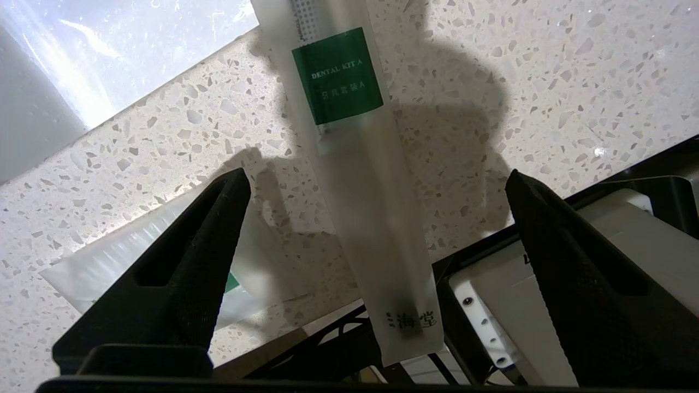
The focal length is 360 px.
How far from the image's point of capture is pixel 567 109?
147 mm

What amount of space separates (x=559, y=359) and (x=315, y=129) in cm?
22.7

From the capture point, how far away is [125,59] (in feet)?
0.425

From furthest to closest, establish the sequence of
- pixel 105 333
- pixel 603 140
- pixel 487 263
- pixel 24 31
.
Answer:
pixel 487 263 > pixel 603 140 > pixel 24 31 > pixel 105 333

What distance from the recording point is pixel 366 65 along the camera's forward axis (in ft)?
0.412

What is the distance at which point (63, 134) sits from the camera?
0.456ft

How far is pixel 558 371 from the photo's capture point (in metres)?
0.230

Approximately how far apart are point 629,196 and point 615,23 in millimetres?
244

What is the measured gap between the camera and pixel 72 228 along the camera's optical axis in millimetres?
155

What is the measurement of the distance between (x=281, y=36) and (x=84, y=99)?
0.081 m

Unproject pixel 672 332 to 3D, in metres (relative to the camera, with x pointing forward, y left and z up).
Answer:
(0.064, -0.059, -0.024)

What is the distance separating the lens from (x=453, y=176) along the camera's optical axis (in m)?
0.155

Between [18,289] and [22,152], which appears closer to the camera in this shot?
[22,152]

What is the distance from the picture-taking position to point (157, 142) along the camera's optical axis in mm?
144

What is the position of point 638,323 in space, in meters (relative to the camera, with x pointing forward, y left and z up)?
(0.066, -0.054, -0.023)

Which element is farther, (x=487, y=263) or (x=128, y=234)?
(x=487, y=263)

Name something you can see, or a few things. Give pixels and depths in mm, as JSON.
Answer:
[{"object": "long slim packet", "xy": [357, 180], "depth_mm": 145}]

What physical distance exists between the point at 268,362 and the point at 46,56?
1.141ft
